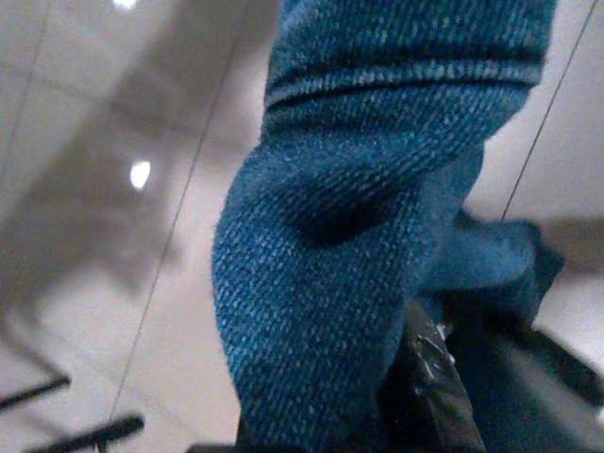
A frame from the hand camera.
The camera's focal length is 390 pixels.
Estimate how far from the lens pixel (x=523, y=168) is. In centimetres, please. Roughly 57.9 cm
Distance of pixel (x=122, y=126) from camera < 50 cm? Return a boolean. False
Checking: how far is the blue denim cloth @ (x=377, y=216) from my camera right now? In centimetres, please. Roughly 5.4 cm
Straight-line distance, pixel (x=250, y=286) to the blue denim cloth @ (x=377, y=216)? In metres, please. Roughly 0.021 m
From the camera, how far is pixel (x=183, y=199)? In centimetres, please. Roughly 78.9 cm
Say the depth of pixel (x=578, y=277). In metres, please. Roughly 0.551 m
